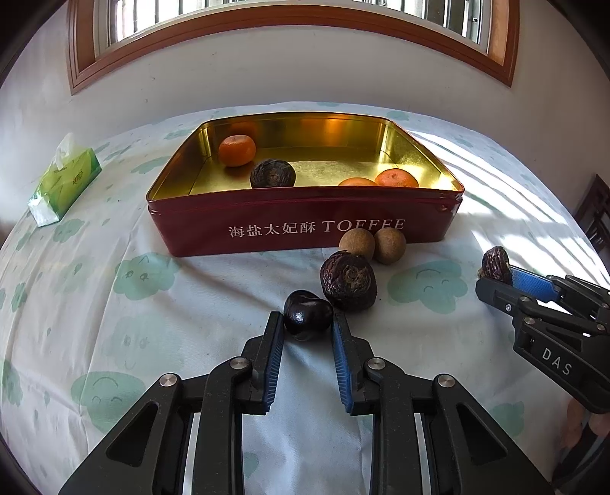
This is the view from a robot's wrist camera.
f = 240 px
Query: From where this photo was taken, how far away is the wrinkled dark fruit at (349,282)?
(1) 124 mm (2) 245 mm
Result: 1
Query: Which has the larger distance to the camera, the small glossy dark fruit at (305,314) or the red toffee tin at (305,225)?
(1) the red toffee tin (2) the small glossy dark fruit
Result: 1
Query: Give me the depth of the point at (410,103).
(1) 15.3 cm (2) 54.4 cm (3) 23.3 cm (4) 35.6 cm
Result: 2
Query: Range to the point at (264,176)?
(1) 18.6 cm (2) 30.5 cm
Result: 1
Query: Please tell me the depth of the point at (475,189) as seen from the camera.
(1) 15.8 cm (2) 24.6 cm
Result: 2
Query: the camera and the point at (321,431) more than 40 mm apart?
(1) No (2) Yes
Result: 2
